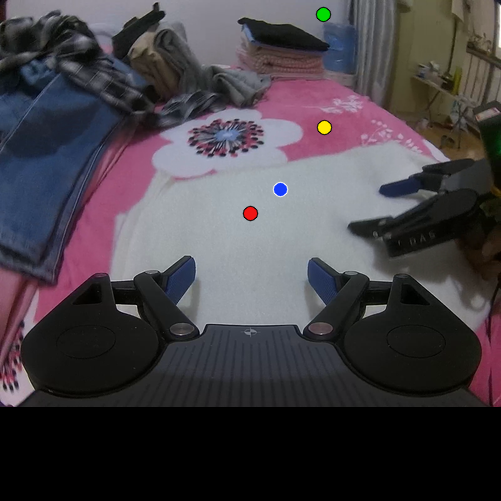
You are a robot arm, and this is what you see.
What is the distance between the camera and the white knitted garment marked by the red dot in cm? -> 22.3 cm
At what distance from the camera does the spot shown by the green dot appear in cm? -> 123.2 cm
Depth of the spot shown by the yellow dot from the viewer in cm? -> 40.2 cm
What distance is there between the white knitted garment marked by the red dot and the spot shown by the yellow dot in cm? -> 27.2 cm
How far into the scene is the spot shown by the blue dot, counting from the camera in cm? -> 24.9 cm
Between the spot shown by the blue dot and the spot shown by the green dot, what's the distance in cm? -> 178.4 cm
